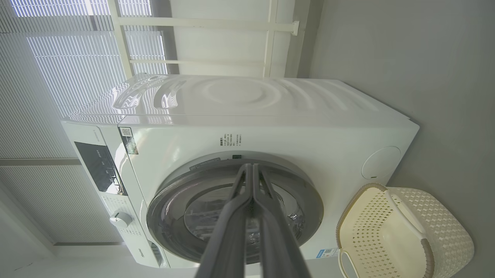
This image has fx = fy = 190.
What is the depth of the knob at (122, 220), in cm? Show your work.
Physical size ≈ 5.4 cm
Endpoints: (113, 213), (128, 225)
Size in the image = √((128 - 113)² + (225 - 213)²) = 19 px
Distance from the camera = focal length × physical size / size in the image = 190 × 5.4 / 19 = 54.0 cm
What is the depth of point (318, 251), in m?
0.653
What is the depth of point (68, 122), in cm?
39.7
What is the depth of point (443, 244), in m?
0.333
